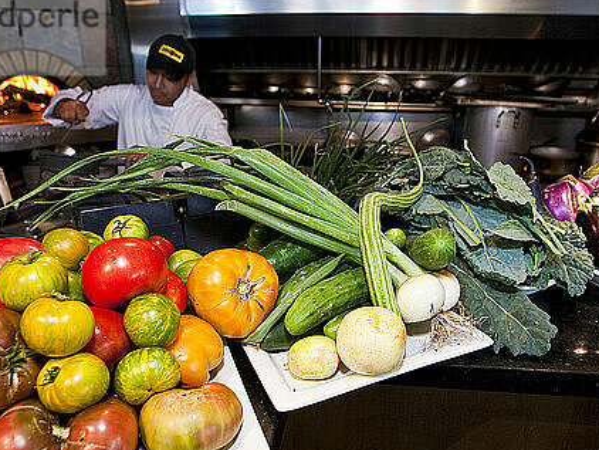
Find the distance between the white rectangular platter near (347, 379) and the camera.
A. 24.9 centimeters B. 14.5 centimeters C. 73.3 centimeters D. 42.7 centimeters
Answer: C
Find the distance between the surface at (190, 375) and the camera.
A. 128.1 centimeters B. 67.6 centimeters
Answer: B
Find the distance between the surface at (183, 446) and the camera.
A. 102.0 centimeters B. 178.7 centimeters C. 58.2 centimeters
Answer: C
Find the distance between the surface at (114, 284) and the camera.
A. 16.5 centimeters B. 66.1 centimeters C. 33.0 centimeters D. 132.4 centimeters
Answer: B
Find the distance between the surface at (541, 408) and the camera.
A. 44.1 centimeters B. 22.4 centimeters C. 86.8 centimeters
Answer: C
